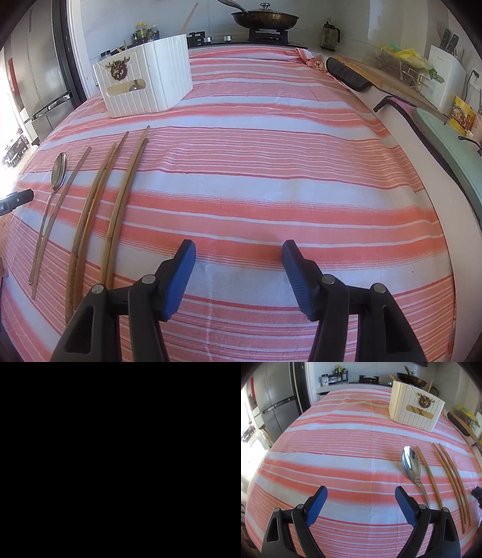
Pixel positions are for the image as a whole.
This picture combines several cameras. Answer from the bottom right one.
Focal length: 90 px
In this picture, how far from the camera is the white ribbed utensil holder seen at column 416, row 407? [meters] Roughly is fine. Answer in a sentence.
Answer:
I'd say 0.19m.
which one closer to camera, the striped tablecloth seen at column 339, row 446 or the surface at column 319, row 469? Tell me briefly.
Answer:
Closer: the surface at column 319, row 469
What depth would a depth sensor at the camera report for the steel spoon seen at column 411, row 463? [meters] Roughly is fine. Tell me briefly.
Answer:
About 0.14m.
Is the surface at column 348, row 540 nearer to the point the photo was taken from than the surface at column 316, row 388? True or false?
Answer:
true
